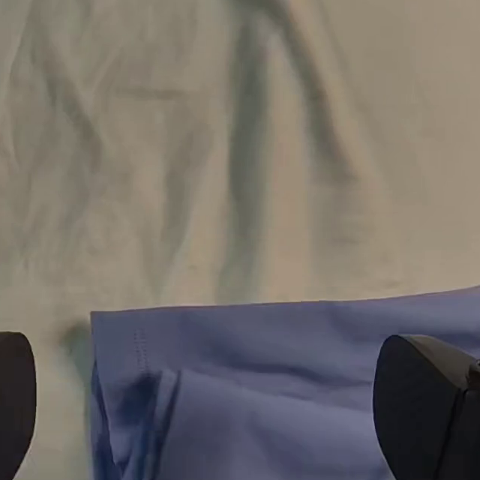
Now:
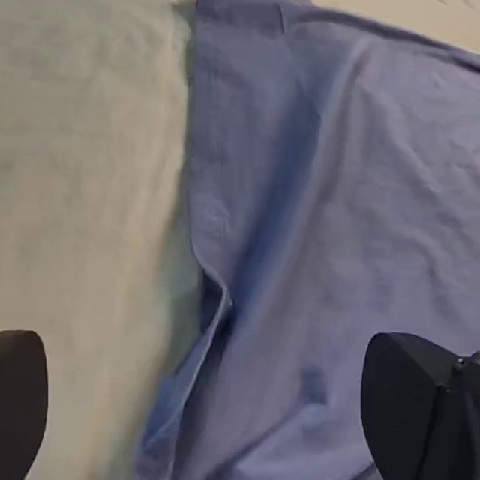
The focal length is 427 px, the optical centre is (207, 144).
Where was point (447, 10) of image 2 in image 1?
out of view
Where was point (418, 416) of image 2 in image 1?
on the gripper
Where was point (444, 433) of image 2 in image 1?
on the gripper
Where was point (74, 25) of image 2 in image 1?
out of view
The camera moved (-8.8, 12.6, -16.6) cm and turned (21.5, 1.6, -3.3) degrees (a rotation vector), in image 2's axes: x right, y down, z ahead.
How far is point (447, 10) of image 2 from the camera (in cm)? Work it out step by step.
In image 1: out of view, so can't triangulate
Estimated depth ~ 68.3 cm
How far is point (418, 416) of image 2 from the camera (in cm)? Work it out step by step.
In image 1: it moves with the camera, so can't triangulate
Estimated depth ~ 7.3 cm
